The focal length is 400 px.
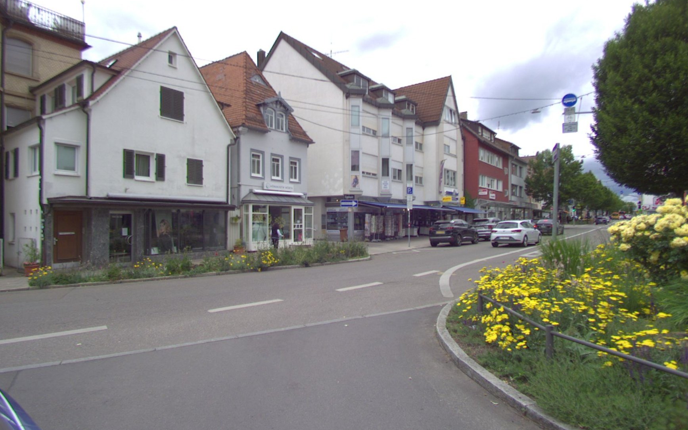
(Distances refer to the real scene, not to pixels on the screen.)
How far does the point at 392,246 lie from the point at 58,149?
58.5 ft

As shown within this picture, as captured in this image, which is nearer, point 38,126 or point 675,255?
point 675,255

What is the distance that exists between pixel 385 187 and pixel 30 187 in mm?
21890

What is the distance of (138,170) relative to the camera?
1635cm

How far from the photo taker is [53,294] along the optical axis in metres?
9.23

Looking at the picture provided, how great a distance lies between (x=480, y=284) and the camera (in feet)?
30.4

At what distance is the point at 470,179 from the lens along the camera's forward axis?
42336 millimetres

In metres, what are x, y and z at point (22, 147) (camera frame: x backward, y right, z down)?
(-14.81, -12.56, -2.56)

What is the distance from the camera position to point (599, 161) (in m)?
13.9

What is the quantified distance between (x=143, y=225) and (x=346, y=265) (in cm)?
860

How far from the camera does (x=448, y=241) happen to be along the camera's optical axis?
946 inches

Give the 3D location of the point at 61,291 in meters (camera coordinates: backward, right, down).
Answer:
(-9.98, -7.37, 1.93)

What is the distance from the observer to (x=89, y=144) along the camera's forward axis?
1439 centimetres

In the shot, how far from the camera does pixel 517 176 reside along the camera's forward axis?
56212 millimetres

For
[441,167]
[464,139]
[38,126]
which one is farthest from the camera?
[464,139]

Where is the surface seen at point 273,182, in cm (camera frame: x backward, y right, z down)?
(-2246, -407, -179)

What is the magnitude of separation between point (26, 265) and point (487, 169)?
42780 millimetres

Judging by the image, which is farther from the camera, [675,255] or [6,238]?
[6,238]

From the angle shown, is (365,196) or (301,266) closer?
(301,266)

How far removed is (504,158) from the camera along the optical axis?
51397mm

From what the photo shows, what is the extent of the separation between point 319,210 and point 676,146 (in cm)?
2007

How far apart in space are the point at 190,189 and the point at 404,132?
67.8ft

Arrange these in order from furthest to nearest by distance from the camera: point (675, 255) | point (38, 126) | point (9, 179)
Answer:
1. point (9, 179)
2. point (38, 126)
3. point (675, 255)
